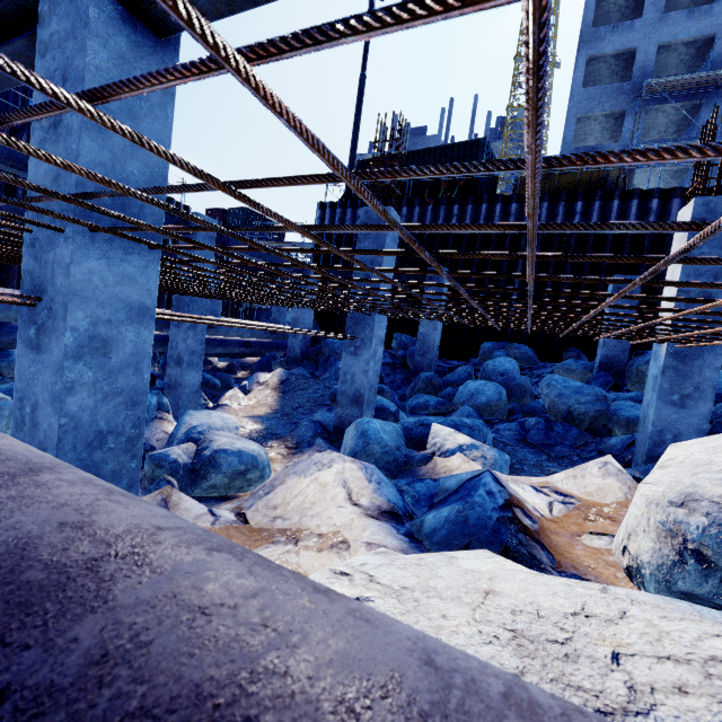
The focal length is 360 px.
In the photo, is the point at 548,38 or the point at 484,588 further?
the point at 484,588

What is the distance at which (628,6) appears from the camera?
25.9 m

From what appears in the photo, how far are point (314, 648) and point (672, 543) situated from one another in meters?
1.97

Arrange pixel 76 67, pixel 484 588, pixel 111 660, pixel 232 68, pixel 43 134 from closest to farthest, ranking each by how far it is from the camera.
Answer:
pixel 111 660 → pixel 232 68 → pixel 484 588 → pixel 76 67 → pixel 43 134

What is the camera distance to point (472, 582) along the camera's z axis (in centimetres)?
121

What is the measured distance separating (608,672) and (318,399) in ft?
30.3

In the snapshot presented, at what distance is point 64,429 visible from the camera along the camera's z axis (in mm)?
2412

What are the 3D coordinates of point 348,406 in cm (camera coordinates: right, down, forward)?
(-25, 90, 709)

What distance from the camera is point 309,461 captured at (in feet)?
12.0

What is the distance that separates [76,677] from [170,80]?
943mm

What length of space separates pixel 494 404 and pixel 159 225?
24.6ft

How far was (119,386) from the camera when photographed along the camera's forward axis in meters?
2.69

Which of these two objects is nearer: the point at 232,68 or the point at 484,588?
the point at 232,68

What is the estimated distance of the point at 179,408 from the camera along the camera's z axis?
359 inches

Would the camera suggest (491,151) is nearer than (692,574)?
No

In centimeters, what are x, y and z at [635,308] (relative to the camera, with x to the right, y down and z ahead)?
(197, -38, 259)

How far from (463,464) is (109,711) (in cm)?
436

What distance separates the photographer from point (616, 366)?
9391mm

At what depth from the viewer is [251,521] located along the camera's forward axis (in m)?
3.21

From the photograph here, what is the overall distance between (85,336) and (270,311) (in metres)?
30.1

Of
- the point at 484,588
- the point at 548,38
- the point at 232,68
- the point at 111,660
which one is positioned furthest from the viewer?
the point at 484,588

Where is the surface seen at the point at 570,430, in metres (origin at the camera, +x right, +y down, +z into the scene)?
(4.01, 1.33, 6.91)

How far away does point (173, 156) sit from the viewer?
3.24 ft
